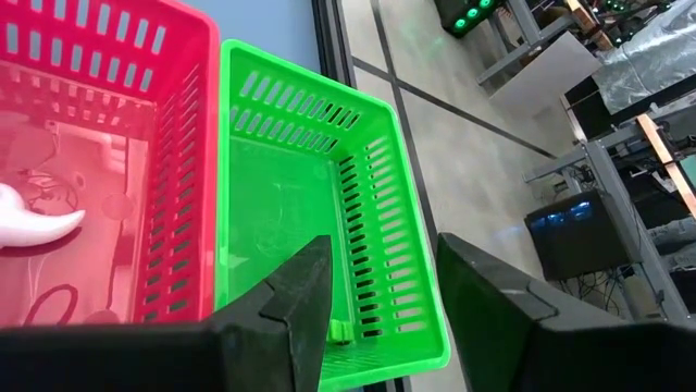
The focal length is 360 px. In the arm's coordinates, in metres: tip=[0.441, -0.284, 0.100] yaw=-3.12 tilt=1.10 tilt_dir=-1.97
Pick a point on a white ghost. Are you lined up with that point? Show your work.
White ghost: pixel (32, 227)
Going straight down, the gripper lands at: (246, 319)
Offset right in the image ≈ -0.090 m
Offset up in the image ≈ 0.016 m
Image right, in the arm's axes = (cos(yaw), sin(yaw)) = (cos(-3.12), sin(-3.12)) = (-1.000, -0.022)
Image up, in the arm's axes = (-sin(yaw), cos(yaw)) = (0.022, -1.000)
Move = offset right · image right + offset up · image up = -0.090 · (-1.000, -0.022) + 0.016 · (0.022, -1.000) = (0.090, -0.014) m
New position = tip + move = (0.441, -0.284) + (0.090, -0.014) = (0.531, -0.298) m
Distance to move = √(0.090² + (-0.014)²) = 0.091 m
Lined up (within 0.02 m)? 0.091 ≥ 0.02, so no
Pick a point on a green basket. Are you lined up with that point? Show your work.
Green basket: pixel (294, 207)
Going straight down, the gripper lands at: (246, 319)
Offset right in the image ≈ 0.019 m
Offset up in the image ≈ 0.070 m
Image right, in the arm's axes = (cos(yaw), sin(yaw)) = (cos(-3.12), sin(-3.12)) = (-1.000, -0.022)
Image up, in the arm's axes = (-sin(yaw), cos(yaw)) = (0.022, -1.000)
Move = offset right · image right + offset up · image up = 0.019 · (-1.000, -0.022) + 0.070 · (0.022, -1.000) = (-0.017, -0.070) m
New position = tip + move = (0.441, -0.284) + (-0.017, -0.070) = (0.424, -0.354) m
Distance to move = √((-0.017)² + (-0.070)²) = 0.072 m
Lined up (within 0.02 m)? 0.072 ≥ 0.02, so no
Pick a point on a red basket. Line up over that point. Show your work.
Red basket: pixel (109, 163)
Going straight down, the gripper lands at: (246, 319)
Offset right in the image ≈ -0.078 m
Offset up in the image ≈ 0.057 m
Image right, in the arm's axes = (cos(yaw), sin(yaw)) = (cos(-3.12), sin(-3.12)) = (-1.000, -0.022)
Image up, in the arm's axes = (-sin(yaw), cos(yaw)) = (0.022, -1.000)
Move = offset right · image right + offset up · image up = -0.078 · (-1.000, -0.022) + 0.057 · (0.022, -1.000) = (0.079, -0.055) m
New position = tip + move = (0.441, -0.284) + (0.079, -0.055) = (0.520, -0.339) m
Distance to move = √(0.079² + (-0.055)²) = 0.096 m
Already lined up (within 0.02 m)? 0.096 ≥ 0.02, so no
